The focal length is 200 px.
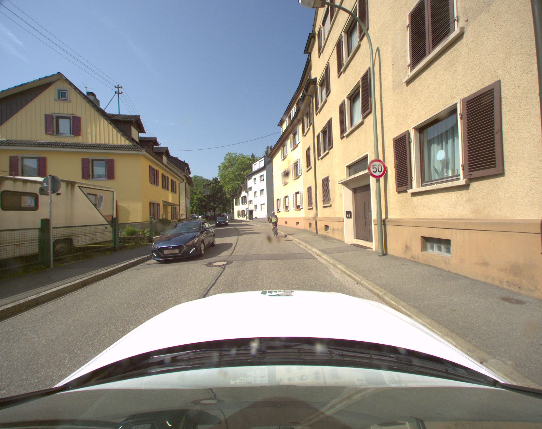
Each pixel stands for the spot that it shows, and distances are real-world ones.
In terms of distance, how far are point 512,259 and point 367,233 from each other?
493 centimetres

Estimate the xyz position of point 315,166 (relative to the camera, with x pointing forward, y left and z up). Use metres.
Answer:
(13.44, -2.69, 3.04)

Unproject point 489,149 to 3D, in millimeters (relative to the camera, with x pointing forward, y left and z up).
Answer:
(3458, -3668, 1069)

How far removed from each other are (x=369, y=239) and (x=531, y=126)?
5.47 meters

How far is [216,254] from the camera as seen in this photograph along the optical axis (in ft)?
26.9

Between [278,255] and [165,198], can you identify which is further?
[165,198]

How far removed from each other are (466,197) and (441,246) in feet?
4.09

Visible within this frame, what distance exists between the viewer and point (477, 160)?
11.9 ft

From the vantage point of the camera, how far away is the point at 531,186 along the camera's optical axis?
9.84 feet

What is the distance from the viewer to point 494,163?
3380 mm

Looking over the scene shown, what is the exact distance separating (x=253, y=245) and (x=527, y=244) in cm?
861

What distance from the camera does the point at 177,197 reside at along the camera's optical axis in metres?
22.3

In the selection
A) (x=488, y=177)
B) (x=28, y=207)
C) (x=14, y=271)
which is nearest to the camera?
(x=488, y=177)

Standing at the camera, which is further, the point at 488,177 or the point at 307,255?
the point at 307,255

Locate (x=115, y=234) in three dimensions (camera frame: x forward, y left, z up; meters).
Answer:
(11.00, 8.66, -1.12)

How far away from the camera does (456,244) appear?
404cm

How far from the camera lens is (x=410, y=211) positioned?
5.37 meters

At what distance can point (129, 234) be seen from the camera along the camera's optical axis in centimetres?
1270

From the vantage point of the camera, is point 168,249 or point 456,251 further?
point 168,249

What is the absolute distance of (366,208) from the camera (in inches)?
317

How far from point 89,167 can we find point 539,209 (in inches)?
739

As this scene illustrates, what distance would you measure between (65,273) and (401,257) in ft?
31.8

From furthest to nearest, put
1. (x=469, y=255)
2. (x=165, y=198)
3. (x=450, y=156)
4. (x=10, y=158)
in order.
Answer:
(x=165, y=198), (x=10, y=158), (x=450, y=156), (x=469, y=255)
